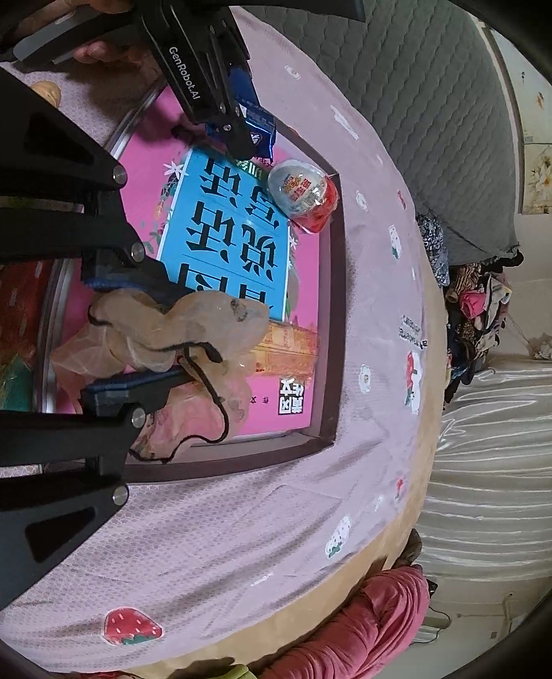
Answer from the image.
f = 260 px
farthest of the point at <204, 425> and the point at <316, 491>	point at <316, 491>
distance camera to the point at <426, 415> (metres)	0.699
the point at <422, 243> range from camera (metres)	0.819
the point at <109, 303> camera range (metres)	0.080
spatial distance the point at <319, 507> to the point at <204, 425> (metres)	0.225
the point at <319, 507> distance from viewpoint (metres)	0.244
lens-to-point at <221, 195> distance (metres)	0.182
